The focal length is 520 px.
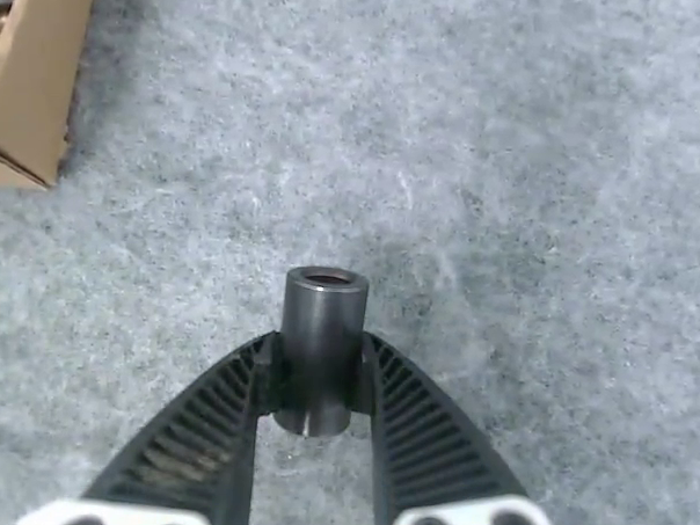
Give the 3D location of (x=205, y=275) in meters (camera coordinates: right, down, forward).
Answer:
(-0.045, 0.004, 0.164)

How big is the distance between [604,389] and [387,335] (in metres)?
0.067

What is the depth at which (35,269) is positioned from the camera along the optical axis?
0.162 metres

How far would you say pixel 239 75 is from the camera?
175 millimetres

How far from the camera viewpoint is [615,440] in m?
0.159

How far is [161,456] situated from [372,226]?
0.100m

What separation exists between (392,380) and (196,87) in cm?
11.9

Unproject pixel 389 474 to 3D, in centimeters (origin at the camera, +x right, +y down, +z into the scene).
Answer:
(0.7, 3.6, 8.8)

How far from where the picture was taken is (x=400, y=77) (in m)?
0.177

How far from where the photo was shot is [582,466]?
157mm

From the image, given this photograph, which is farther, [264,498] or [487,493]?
[264,498]

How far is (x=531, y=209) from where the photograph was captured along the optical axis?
0.171 m

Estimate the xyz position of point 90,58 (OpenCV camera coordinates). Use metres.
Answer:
(-0.086, -0.068, 0.173)

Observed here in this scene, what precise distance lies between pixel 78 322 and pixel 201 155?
64mm

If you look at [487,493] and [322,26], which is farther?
[322,26]

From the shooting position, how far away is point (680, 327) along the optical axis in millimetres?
167

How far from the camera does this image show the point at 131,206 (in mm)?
166

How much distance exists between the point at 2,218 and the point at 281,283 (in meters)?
0.090

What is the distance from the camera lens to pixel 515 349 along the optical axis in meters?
0.163

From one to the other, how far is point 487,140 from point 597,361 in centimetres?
7.8
